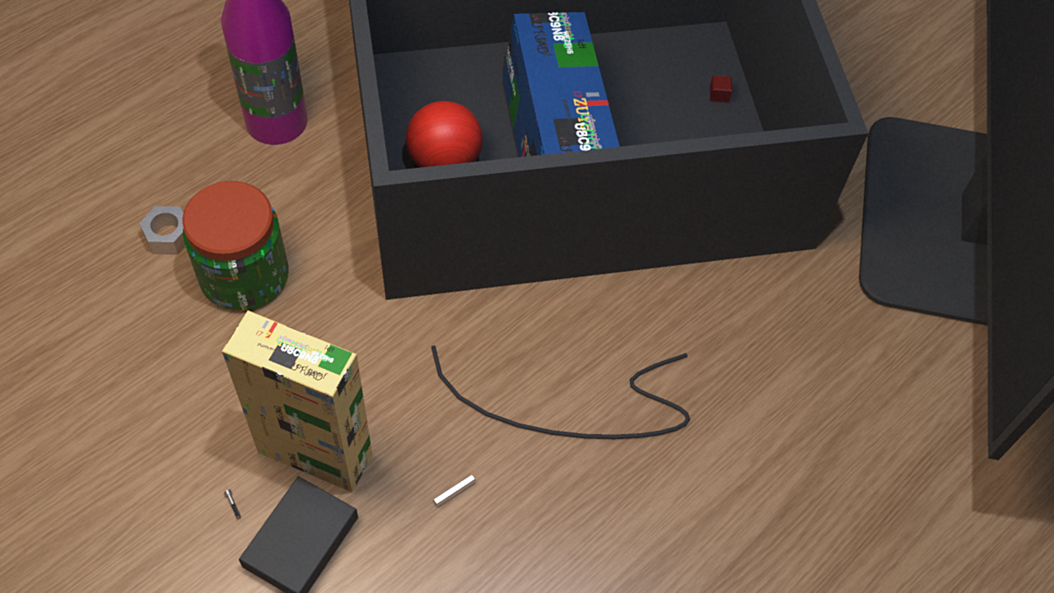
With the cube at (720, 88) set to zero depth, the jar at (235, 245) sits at -20.6 cm.
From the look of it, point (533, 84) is 108.3 cm from the camera.
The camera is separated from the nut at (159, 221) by 109.2 cm.
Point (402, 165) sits 114.7 cm from the camera.
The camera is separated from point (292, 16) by 124.2 cm.
